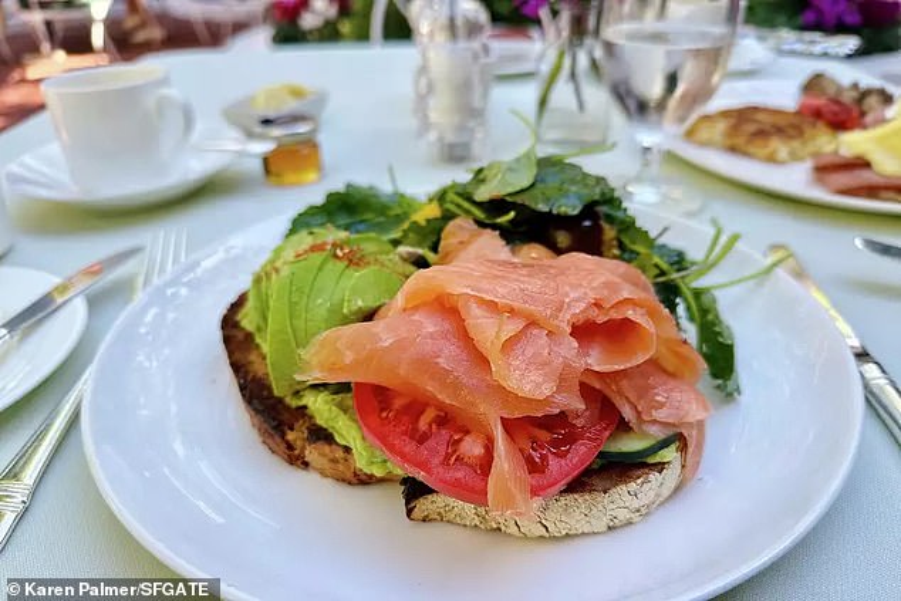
The range from the camera to the smoked salmon slice at (523,347) is forty-two centimetres.
The direct distance between the smoked salmon slice at (523,347) and the sliced tomato at (471,442) works out to four centimetres.
The white coffee cup at (118,125) and the sliced avocado at (317,293) sit about twenty-seven centimetres from each other.
In this image, the depth of the sliced avocado at (317,293) is roughly forty-eight centimetres.
Looking at the point at (556,192) and the white coffee cup at (118,125), the camera sits closer to the point at (556,192).
The sliced tomato at (471,442) appears at a camera distance of forty-two centimetres.
